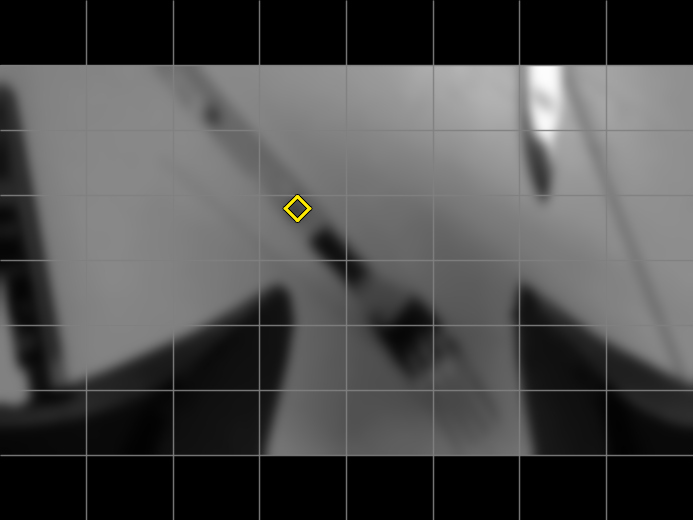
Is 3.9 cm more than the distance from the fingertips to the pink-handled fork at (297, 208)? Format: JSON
{"estimate": false}

